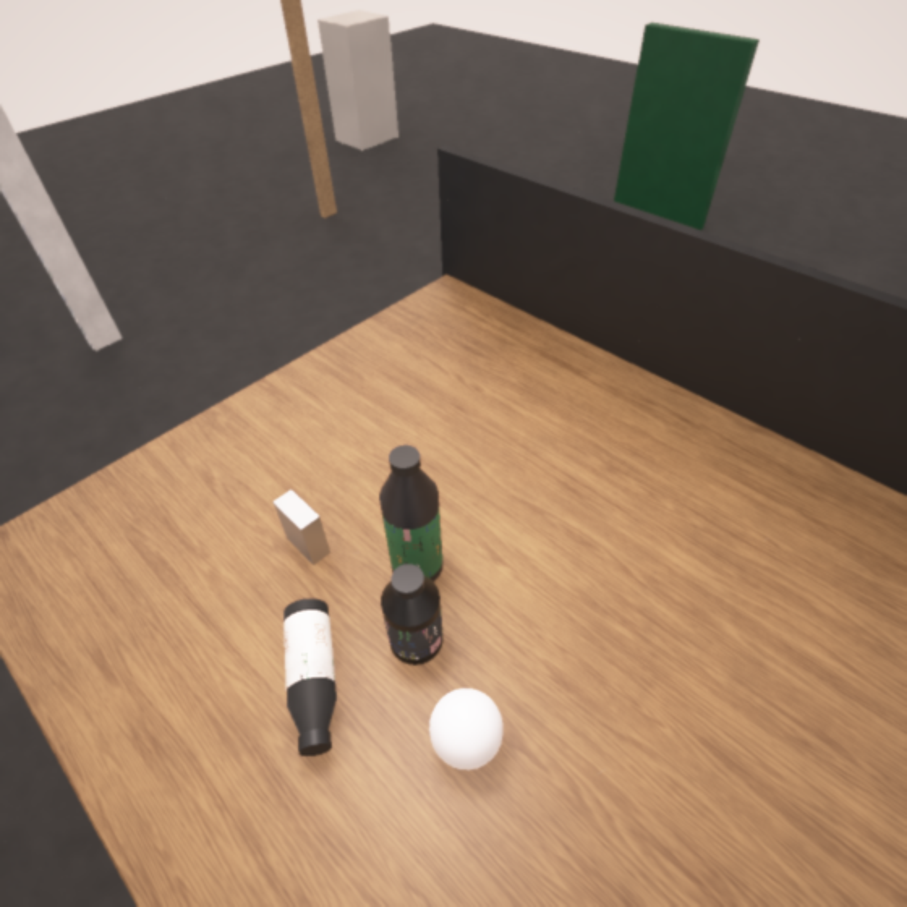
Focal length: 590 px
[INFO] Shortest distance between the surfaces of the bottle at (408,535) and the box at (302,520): 7.6 cm
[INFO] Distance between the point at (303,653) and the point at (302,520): 14.6 cm
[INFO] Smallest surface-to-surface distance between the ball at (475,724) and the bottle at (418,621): 5.3 cm
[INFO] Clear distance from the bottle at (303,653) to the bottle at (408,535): 8.2 cm
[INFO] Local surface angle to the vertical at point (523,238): 0°
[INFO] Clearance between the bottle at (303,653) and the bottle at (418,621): 5.7 cm
